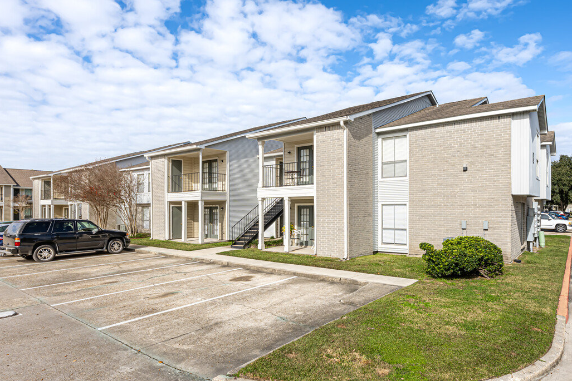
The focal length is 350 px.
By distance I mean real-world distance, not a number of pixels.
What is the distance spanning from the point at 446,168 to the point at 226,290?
10.1 m

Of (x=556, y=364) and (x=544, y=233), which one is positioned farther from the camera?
(x=544, y=233)

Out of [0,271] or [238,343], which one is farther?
[0,271]

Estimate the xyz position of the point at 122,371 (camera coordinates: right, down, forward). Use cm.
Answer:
(-237, 262, 514)

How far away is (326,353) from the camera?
5431mm

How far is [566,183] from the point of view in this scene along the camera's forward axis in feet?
180

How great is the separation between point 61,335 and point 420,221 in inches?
517

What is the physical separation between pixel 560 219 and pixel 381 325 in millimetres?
30740

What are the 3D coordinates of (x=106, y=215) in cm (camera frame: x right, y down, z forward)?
(-1380, 192, 2725)

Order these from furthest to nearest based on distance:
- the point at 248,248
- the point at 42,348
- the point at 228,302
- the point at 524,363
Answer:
1. the point at 248,248
2. the point at 228,302
3. the point at 42,348
4. the point at 524,363

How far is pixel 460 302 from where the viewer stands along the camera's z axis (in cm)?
799

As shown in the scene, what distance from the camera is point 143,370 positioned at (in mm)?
5176

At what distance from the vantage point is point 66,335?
21.9 ft

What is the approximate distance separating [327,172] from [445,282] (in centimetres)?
660

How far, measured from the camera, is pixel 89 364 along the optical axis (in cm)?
541

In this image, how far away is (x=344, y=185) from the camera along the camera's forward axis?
14.5m

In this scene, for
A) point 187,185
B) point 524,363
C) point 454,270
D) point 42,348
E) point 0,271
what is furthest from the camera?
point 187,185

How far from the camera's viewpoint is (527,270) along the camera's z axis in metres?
11.9

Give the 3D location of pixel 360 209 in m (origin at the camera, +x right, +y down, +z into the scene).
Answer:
(3.16, 0.83, 15.15)

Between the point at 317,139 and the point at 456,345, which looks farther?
the point at 317,139

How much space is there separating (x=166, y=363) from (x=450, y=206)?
1244cm

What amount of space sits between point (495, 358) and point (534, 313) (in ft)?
9.28

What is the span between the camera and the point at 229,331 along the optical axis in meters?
6.72
